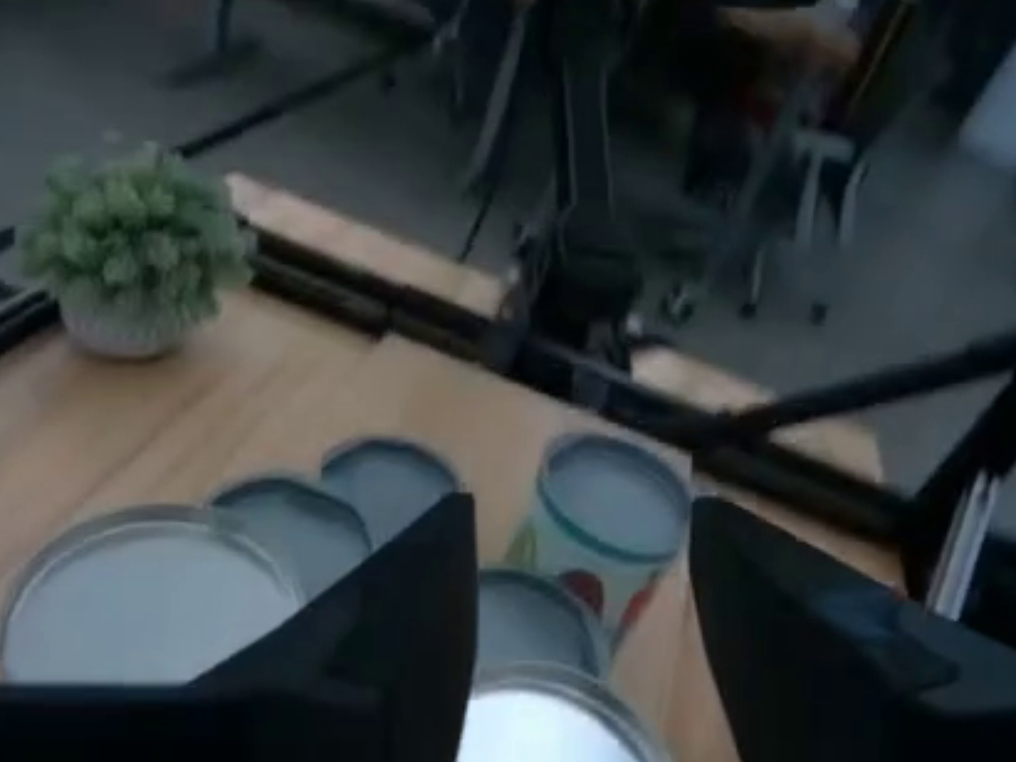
- The small blue-grey-topped can at pixel (599, 538) — how wide is it in reality?
- 55 mm
- What distance separates the small blue-grey-topped can at pixel (599, 538) from the camera?
- 287 mm
